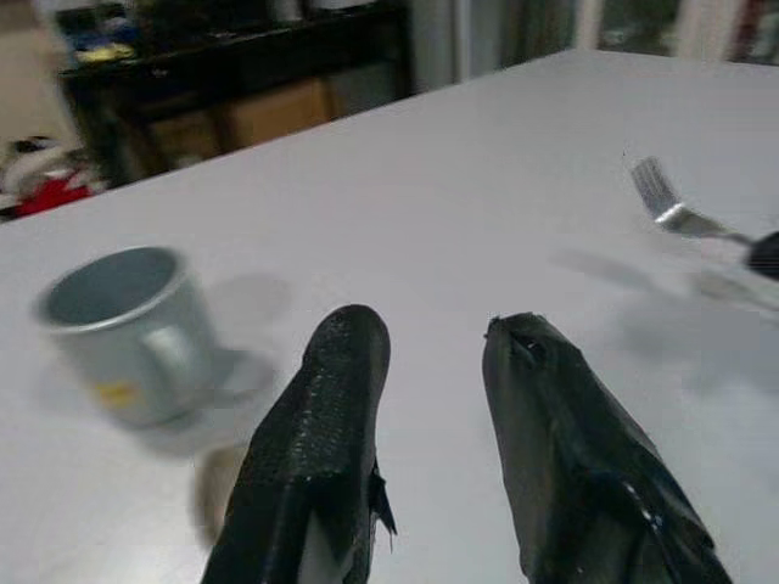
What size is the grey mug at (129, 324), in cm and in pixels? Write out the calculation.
Actual size: about 10.4 cm
Opposite edges: (96, 259), (175, 416)
Size in pixels = sqrt((175 - 96)^2 + (416 - 259)^2) = 176 px
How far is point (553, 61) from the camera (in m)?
0.90
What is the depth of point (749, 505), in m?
0.22
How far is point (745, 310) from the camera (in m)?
0.32
